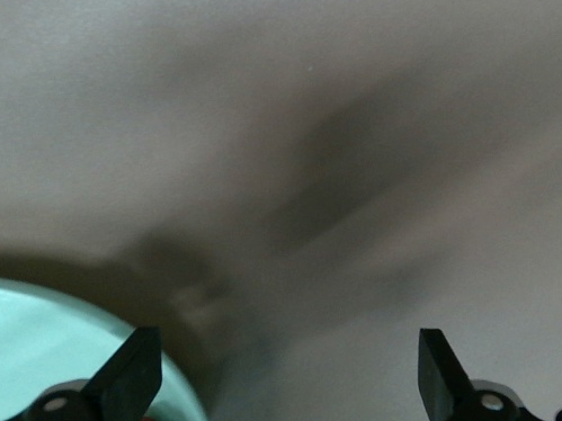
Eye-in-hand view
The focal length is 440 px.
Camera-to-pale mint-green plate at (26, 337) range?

Somewhere near 0.176 m.

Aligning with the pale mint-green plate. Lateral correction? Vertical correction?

0.109 m to the left and 0.006 m down.

